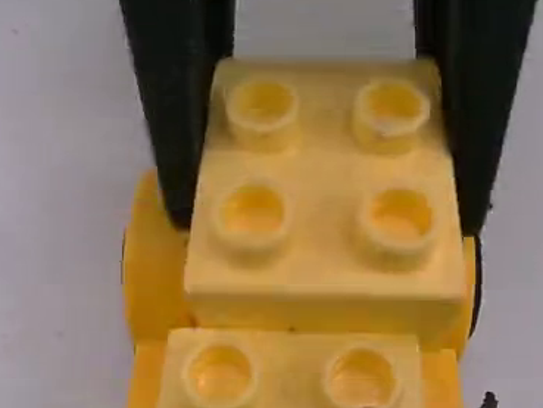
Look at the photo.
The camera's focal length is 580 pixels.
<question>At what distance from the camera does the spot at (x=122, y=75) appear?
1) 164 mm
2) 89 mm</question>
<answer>1</answer>
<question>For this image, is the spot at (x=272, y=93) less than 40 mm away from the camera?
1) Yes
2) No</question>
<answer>2</answer>
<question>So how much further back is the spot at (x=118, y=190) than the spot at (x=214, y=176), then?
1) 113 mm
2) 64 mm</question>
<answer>2</answer>
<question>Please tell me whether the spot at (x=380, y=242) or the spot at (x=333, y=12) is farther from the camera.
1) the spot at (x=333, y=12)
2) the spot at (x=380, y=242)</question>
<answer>1</answer>
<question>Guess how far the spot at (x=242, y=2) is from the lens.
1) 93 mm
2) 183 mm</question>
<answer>2</answer>
